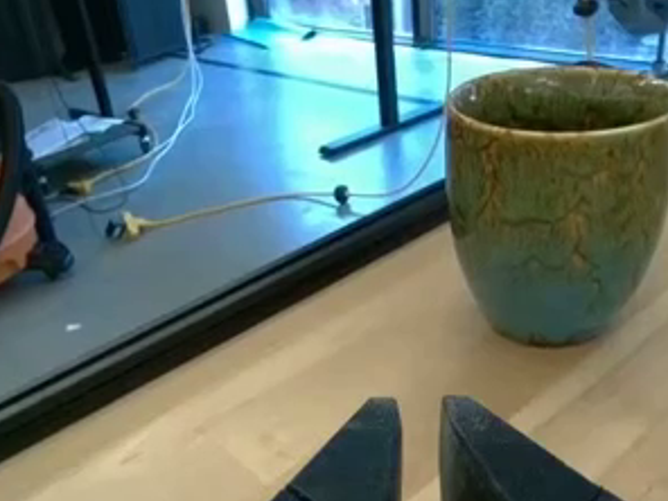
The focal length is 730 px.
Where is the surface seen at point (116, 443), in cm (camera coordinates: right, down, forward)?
(-9.8, 8.7, 32.2)

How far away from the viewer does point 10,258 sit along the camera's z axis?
236.3 centimetres

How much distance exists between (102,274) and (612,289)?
2338mm

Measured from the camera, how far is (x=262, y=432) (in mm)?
318

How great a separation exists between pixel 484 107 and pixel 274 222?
2.392m

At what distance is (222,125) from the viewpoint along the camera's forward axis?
3.840 meters

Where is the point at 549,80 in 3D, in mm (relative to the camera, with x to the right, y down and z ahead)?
(108, -85, 371)

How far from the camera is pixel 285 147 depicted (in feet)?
11.390

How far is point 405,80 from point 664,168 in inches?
148.62

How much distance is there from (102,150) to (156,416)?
3371 millimetres

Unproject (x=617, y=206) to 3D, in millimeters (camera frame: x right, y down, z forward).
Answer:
(114, -17, 296)

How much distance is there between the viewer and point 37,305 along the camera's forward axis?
7.605ft

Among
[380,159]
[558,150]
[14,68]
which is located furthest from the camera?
[14,68]

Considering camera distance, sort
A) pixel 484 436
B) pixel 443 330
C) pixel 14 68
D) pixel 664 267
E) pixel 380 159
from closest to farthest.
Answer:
pixel 484 436 → pixel 443 330 → pixel 664 267 → pixel 380 159 → pixel 14 68

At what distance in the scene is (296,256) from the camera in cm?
43.5

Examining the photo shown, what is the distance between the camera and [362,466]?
0.078 m

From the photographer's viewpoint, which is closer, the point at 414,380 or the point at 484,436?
the point at 484,436

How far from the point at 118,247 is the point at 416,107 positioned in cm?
165.5

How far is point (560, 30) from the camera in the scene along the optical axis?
3.611 metres

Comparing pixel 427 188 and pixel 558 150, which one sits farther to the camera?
pixel 427 188

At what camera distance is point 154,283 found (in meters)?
2.380

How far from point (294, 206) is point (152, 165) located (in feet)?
2.979

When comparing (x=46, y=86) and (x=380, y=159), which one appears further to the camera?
(x=46, y=86)
